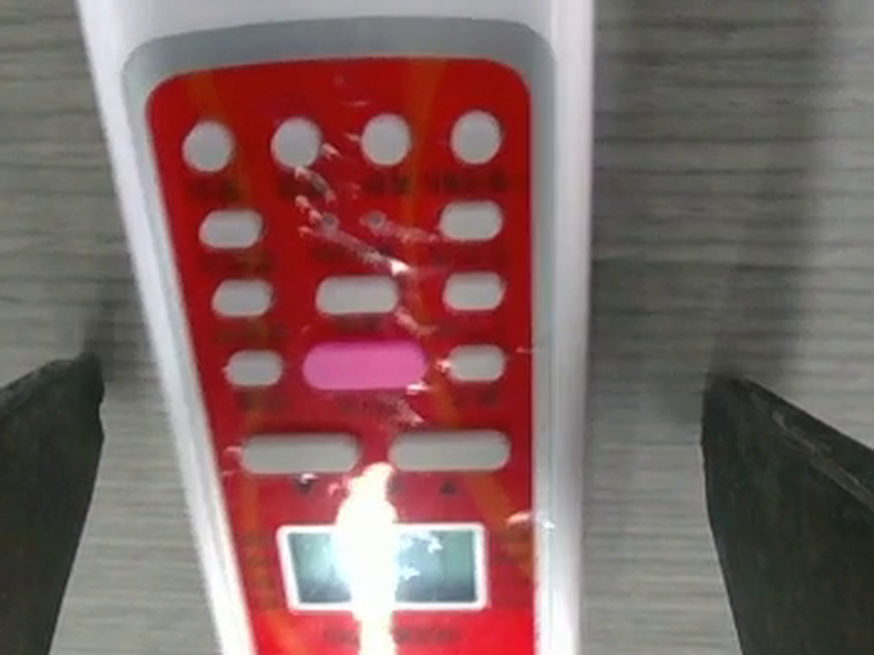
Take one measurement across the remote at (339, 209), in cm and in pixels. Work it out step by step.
Physical size ≈ 5.3 cm
Edges: (122, 209), (587, 209)
Size in the image = 587 − 122 = 465 px
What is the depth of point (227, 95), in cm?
11.4
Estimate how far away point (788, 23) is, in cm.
12.4
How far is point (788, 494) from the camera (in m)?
0.117
